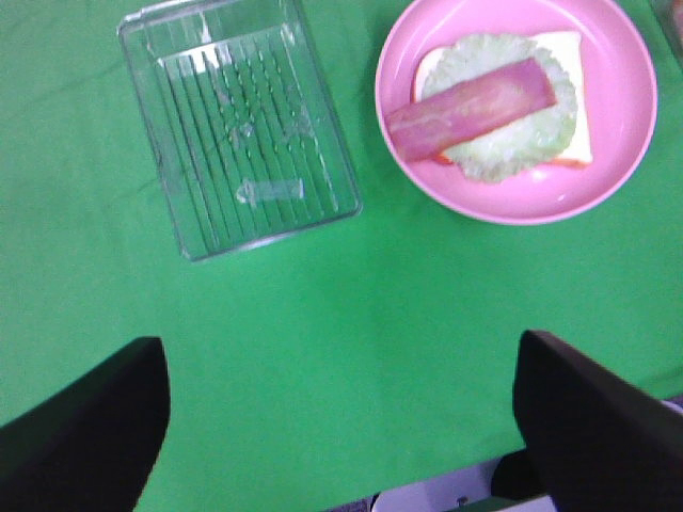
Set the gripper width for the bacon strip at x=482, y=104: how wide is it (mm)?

About 43 millimeters, judging by the image.

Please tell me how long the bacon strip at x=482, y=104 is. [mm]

About 126 millimeters, I think.

